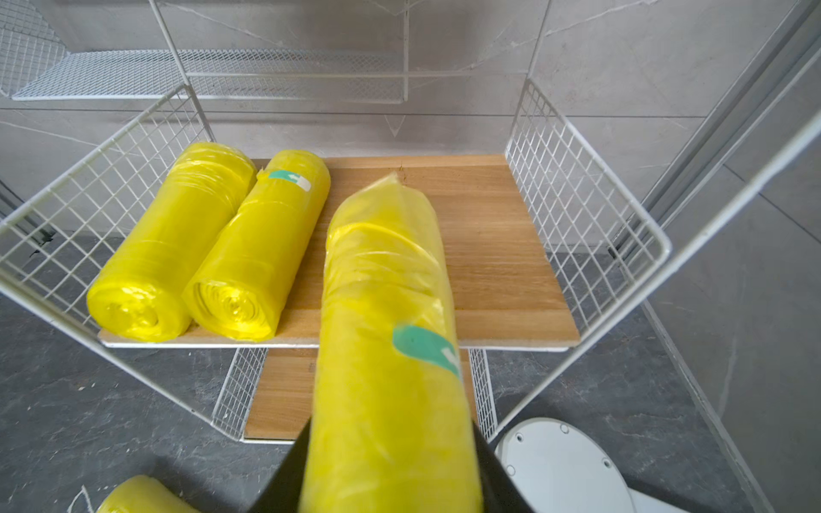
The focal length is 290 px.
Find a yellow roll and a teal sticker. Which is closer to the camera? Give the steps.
Yellow roll: at (135, 293), depth ≈ 14.0 cm
Teal sticker: at (417, 343), depth ≈ 8.0 cm
Comparison: 8.0 < 14.0
Answer: teal sticker
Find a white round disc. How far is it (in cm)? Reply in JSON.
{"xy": [565, 476], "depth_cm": 28.8}
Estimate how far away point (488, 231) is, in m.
0.221
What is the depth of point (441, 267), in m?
0.113
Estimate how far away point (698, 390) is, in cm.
40.2
